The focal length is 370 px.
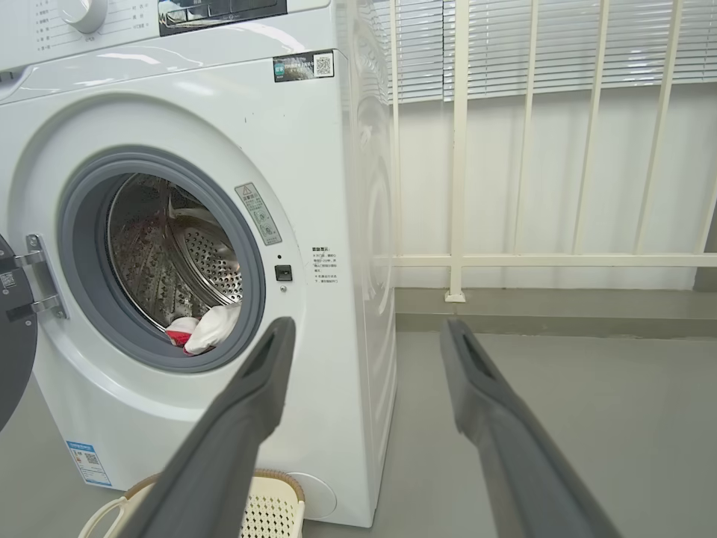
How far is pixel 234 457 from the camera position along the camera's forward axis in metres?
0.060

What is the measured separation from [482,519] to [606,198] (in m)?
1.006

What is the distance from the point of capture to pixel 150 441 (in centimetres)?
59.4

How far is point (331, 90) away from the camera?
1.219 feet

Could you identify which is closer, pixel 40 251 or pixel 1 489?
pixel 40 251

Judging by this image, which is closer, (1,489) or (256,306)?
(256,306)

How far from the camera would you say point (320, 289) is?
17.60 inches

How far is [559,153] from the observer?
110.4 centimetres

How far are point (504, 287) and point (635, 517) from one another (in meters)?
0.816

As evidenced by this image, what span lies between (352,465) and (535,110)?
1080 mm

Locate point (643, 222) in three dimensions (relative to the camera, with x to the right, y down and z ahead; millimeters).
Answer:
(872, -143, 1099)

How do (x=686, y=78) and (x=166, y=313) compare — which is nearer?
(x=166, y=313)

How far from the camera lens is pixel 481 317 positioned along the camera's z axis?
1.152m

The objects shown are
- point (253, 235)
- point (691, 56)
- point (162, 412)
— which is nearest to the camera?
point (253, 235)

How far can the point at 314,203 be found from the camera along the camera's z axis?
0.414m

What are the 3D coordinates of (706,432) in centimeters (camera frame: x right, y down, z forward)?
(69.9, 32.8, 70.3)

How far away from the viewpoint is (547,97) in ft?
3.479

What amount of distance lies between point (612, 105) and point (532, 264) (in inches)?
20.29

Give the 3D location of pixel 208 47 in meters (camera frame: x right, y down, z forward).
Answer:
(-0.163, -0.239, 0.384)

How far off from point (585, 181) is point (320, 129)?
102.6 cm

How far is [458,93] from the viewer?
103.6 cm

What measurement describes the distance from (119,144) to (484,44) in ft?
3.345

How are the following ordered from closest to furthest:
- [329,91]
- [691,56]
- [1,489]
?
1. [329,91]
2. [1,489]
3. [691,56]
